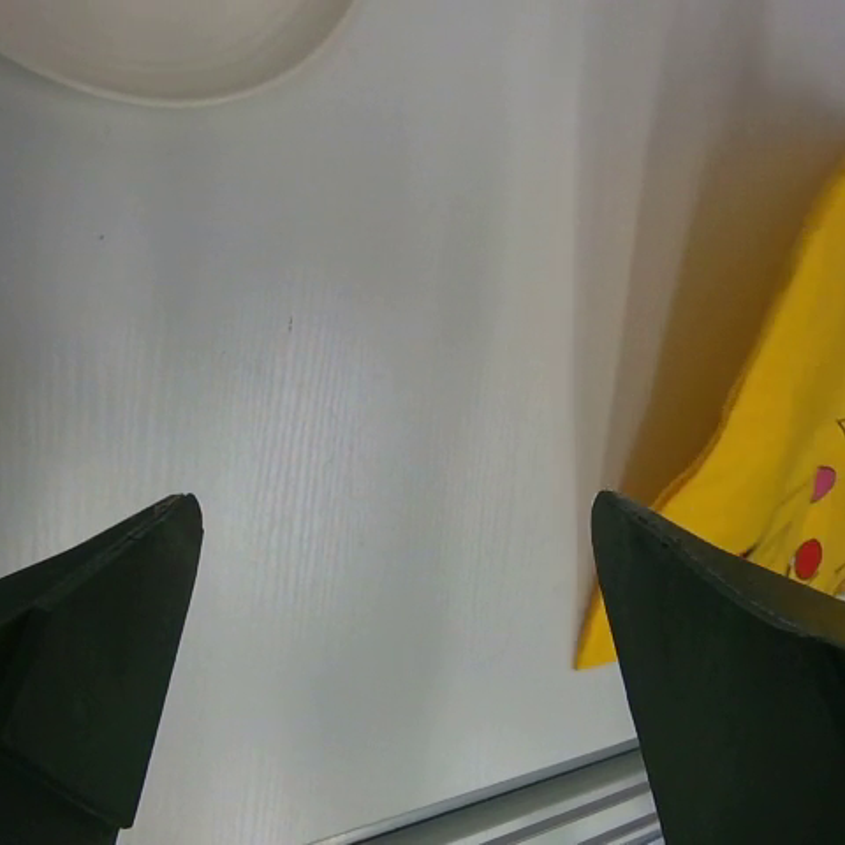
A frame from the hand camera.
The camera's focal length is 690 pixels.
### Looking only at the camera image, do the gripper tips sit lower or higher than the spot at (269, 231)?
lower

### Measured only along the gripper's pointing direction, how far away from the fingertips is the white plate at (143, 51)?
19.6 cm

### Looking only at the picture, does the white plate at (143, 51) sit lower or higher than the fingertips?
higher

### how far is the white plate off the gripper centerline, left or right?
left 9.8 cm

